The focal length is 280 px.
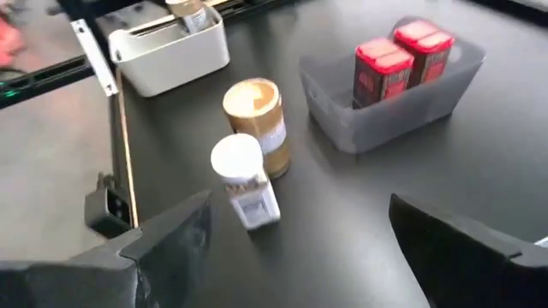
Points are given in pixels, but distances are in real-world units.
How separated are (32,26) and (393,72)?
4739mm

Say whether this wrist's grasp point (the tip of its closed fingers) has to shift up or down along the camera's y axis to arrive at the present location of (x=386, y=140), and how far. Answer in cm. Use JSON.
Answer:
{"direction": "up", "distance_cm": 3.8}

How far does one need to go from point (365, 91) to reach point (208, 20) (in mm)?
315

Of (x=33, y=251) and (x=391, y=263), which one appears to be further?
(x=33, y=251)

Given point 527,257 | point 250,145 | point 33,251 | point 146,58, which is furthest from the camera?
point 33,251

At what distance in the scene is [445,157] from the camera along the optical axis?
33.4 cm

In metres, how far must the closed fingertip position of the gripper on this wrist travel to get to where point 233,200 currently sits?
0.161

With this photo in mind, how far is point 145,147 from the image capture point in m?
0.435

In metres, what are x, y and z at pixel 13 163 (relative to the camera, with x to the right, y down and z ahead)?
(-1.803, 0.055, 1.864)

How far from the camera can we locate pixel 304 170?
356 mm

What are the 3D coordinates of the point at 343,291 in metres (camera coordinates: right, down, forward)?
(0.062, 0.128, 0.259)

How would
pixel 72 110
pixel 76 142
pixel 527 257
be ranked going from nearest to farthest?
pixel 527 257, pixel 76 142, pixel 72 110

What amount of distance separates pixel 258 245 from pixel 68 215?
65.51 inches

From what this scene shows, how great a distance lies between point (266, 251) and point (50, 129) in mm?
2469

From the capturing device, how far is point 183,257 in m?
0.081

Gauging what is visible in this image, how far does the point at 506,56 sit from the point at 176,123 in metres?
0.540

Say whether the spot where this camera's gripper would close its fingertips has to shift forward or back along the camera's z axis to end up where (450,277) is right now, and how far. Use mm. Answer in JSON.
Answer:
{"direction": "back", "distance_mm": 34}

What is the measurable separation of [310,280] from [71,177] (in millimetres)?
1935

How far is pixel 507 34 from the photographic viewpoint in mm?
469

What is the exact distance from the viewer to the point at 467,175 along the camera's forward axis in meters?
0.314

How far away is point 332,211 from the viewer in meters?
0.313

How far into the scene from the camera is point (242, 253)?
299mm

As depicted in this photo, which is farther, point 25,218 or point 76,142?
point 76,142

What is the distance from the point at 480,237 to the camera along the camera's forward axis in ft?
0.223

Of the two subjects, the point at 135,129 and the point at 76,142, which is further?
the point at 76,142

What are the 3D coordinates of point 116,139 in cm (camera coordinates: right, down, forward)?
(-27.1, -2.8, 46.2)

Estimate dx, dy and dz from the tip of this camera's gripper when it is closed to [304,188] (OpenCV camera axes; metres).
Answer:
(0.021, 0.022, 0.230)
